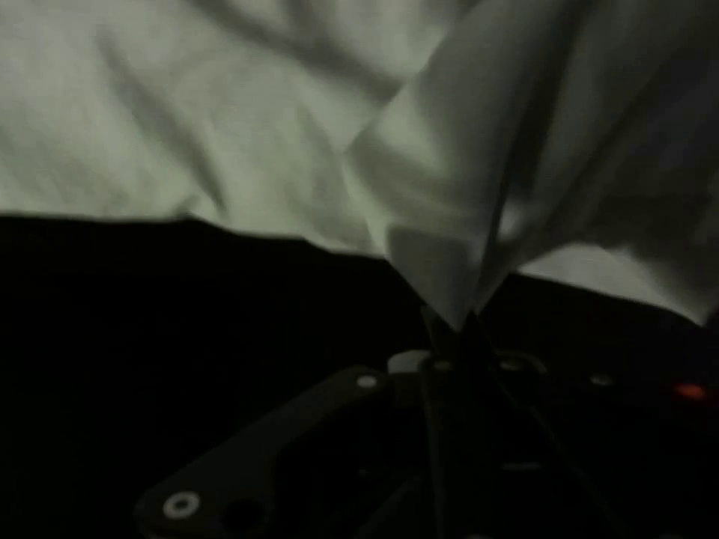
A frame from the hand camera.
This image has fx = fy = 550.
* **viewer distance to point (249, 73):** 16.9 centimetres.
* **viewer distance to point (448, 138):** 15.2 centimetres.
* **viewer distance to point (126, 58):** 16.6 centimetres.
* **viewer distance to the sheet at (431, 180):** 15.7 centimetres.
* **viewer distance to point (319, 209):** 20.8 centimetres.
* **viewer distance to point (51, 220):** 21.8 centimetres.
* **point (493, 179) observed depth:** 15.4 centimetres.
